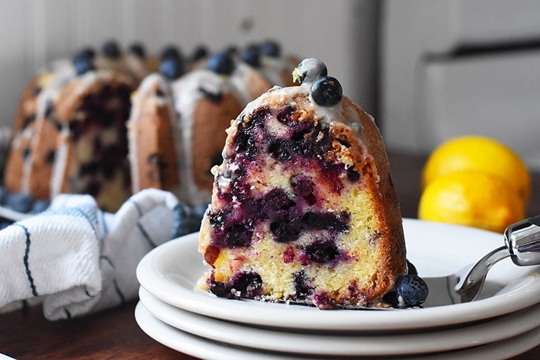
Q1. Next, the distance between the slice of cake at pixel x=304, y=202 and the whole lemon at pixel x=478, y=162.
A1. Going straight from the slice of cake at pixel x=304, y=202 to the whole lemon at pixel x=478, y=162 covers 0.257 meters.

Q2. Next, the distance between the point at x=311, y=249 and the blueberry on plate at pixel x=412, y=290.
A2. Going straight from the point at x=311, y=249 to the blueberry on plate at pixel x=412, y=290 covers 0.050 meters.

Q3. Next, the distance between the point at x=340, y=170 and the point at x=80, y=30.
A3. Going straight from the point at x=340, y=170 to the point at x=80, y=30 covers 0.535 meters.

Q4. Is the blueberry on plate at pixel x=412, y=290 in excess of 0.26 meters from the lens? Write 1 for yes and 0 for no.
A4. 1

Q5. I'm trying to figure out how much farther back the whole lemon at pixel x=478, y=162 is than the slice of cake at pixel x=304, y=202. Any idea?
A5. Subtracting the depth of the slice of cake at pixel x=304, y=202 from that of the whole lemon at pixel x=478, y=162 gives 0.225 meters.

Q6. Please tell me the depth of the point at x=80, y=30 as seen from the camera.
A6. The distance from the camera to the point at x=80, y=30 comes out to 0.962 meters.

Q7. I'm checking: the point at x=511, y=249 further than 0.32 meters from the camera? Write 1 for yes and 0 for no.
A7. 1

